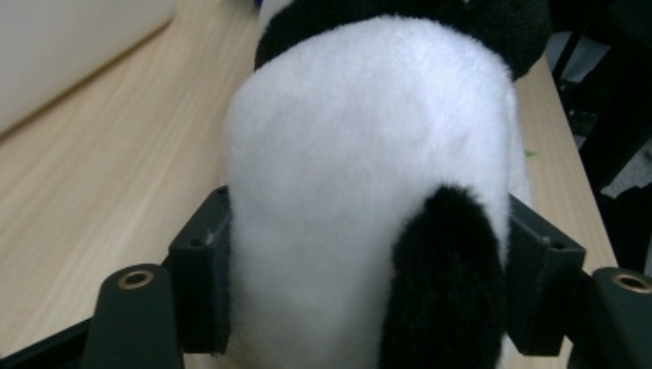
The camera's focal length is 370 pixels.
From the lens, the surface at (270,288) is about 8.3 centimeters away.
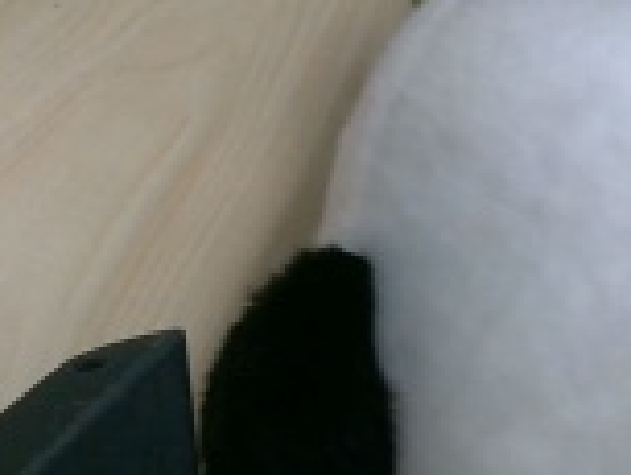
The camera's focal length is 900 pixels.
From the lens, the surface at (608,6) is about 12.4 centimeters away.
